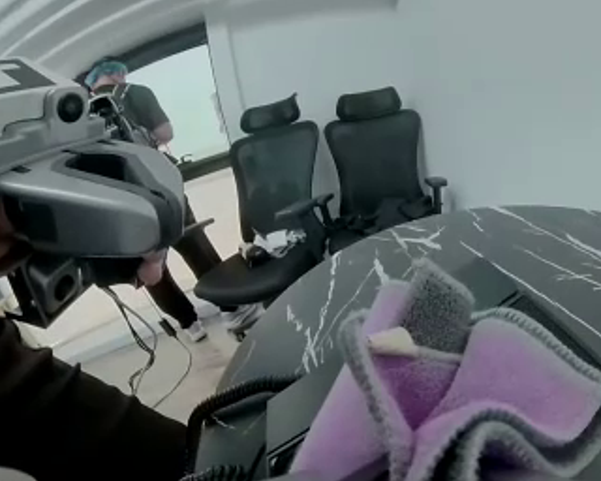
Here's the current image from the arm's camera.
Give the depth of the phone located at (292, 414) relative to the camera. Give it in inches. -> 6.7 inches
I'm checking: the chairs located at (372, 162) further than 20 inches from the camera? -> Yes
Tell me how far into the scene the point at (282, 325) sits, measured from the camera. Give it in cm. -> 34.3 centimetres
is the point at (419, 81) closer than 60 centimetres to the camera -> No
